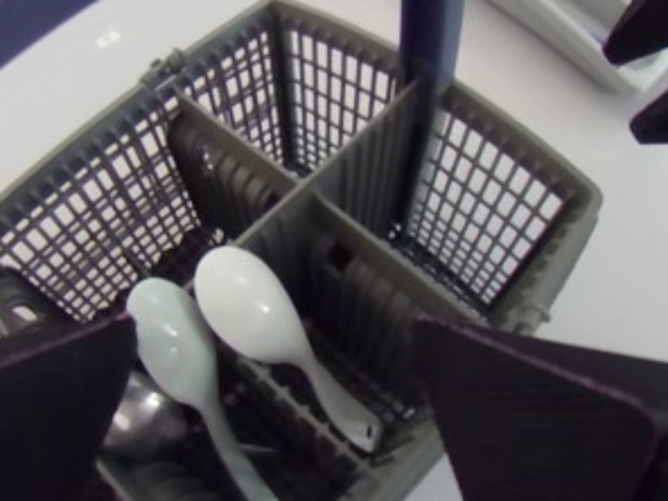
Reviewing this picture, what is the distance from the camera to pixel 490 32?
35.1 cm

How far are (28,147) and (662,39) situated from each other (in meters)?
0.377

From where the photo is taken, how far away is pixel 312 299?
0.687 ft

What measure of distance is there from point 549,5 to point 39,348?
35.8cm

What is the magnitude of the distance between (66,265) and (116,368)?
0.117 meters

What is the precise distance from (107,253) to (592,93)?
0.330m

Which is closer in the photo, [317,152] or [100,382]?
[100,382]

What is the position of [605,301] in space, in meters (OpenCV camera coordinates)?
(0.152, 0.031, 0.256)

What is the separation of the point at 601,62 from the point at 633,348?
7.29 inches

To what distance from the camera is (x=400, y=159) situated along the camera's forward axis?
20.3 centimetres

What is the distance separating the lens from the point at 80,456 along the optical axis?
0.082 m

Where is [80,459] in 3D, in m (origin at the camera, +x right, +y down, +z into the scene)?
(-0.046, 0.040, 0.082)

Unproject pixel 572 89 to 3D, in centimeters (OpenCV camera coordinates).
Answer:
(17.3, -11.0, 32.5)

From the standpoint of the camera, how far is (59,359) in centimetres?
7.5

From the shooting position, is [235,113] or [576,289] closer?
[235,113]

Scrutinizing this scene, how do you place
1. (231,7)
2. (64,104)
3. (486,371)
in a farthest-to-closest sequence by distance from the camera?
(231,7) → (64,104) → (486,371)

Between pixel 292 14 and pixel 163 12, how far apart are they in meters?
0.232

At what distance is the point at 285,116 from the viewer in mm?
228

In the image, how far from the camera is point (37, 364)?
0.223 ft

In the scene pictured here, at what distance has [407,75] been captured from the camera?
0.176 metres

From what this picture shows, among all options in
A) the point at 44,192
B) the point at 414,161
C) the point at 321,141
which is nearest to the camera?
the point at 44,192

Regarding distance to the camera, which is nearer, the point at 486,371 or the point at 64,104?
the point at 486,371

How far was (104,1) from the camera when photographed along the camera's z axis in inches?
14.77
